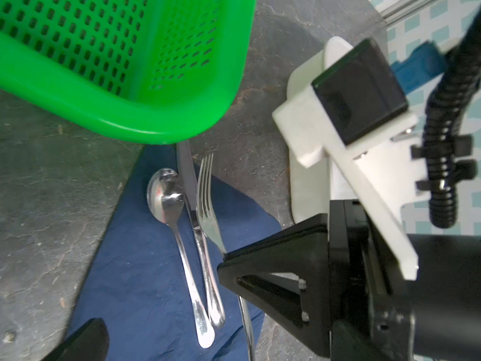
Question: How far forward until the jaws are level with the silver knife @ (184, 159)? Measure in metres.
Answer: 0.153 metres

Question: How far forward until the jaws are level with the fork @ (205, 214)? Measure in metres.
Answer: 0.131 metres

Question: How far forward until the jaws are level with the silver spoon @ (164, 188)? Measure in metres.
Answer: 0.128 metres

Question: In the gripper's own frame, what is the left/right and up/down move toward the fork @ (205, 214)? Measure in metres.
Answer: left by 0.009 metres, then down by 0.022 metres

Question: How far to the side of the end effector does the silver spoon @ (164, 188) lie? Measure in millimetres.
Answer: left by 45 millimetres

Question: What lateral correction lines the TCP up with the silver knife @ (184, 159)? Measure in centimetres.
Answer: left by 2.9 centimetres

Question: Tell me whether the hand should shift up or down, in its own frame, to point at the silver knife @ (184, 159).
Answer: up

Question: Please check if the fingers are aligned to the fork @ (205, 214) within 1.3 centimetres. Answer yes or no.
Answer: no

